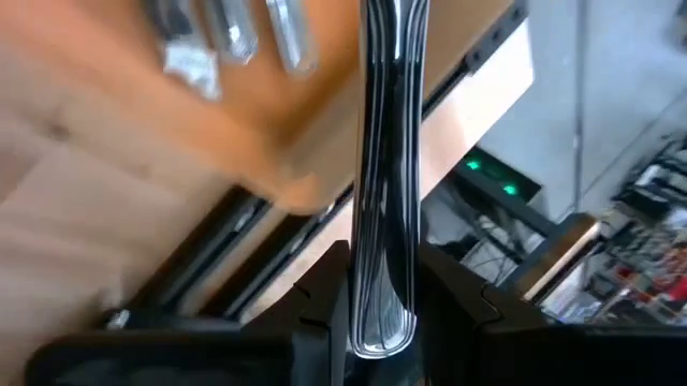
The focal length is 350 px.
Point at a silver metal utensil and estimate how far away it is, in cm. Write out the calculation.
Location: (389, 171)
Endpoints: (359, 178), (419, 180)
Size in pixels = √((419 - 359)² + (180 - 178)²) = 60 px
Physical size ≈ 1.5 cm
Distance from the camera = focal length × physical size / size in pixels = 350 × 1.5 / 60 = 8.8 cm
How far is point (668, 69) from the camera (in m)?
2.80
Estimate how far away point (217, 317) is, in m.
0.28
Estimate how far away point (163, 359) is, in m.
0.04
